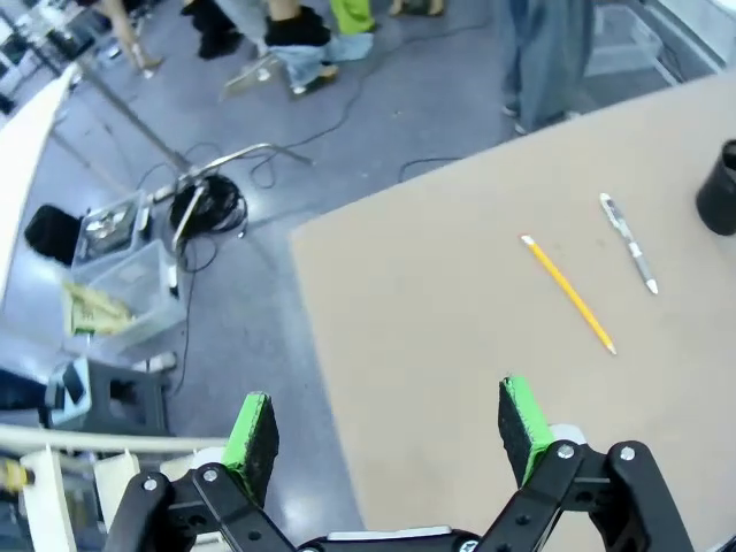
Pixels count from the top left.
Operator: Checking: how far is the spot at x=658, y=189 from my camera right now?
(a) 0.45 m
(b) 0.69 m
(c) 0.29 m
Robot: a
Operator: Checking: how far is the spot at x=464, y=124 from my camera right now?
(a) 1.73 m
(b) 2.58 m
(c) 1.16 m
(d) 0.78 m
Robot: a
Operator: Checking: how far is the spot at x=286, y=430 from my camera right now?
(a) 0.30 m
(b) 0.66 m
(c) 1.43 m
Robot: c
Operator: Checking: how far is the spot at x=221, y=89 from my camera right now?
(a) 5.23 m
(b) 2.38 m
(c) 1.08 m
(d) 11.48 m
Robot: b
Operator: Checking: how far is the spot at x=146, y=266 from my camera right now?
(a) 1.82 m
(b) 10.69 m
(c) 5.92 m
(d) 3.28 m
Robot: a
Operator: Checking: how far is the spot at x=247, y=108 from my camera right now?
(a) 3.64 m
(b) 6.02 m
(c) 2.20 m
(d) 9.96 m
Robot: c
